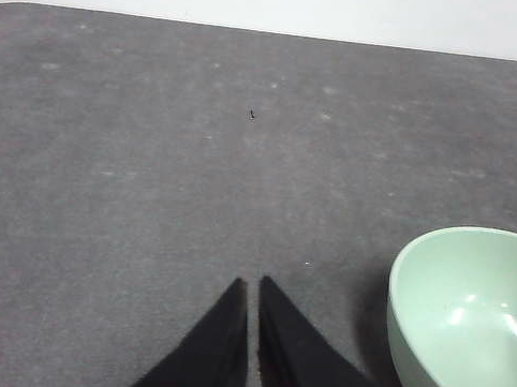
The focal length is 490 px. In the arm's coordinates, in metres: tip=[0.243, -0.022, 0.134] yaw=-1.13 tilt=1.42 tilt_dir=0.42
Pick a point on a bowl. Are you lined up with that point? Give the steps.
Bowl: pixel (487, 314)
Where the gripper would land if it went straight down: below the picture
Offset right in the picture: about 0.154 m
Offset up in the picture: about 0.122 m
Picture right, in the arm's axes = (cos(yaw), sin(yaw)) = (cos(-1.13), sin(-1.13)) = (0.427, -0.904)
Picture up, in the arm's axes = (-sin(yaw), cos(yaw)) = (0.904, 0.427)
Move = offset right * picture right + offset up * picture up = 0.154 * (0.427, -0.904) + 0.122 * (0.904, 0.427) = (0.176, -0.087) m
Goal = tip + move = (0.243, -0.022) + (0.176, -0.087) = (0.419, -0.109) m
Length of the move = sqrt(0.176^2 + (-0.087)^2) = 0.196 m
Lined up (within 0.02 m)? 0.196 >= 0.02, so no
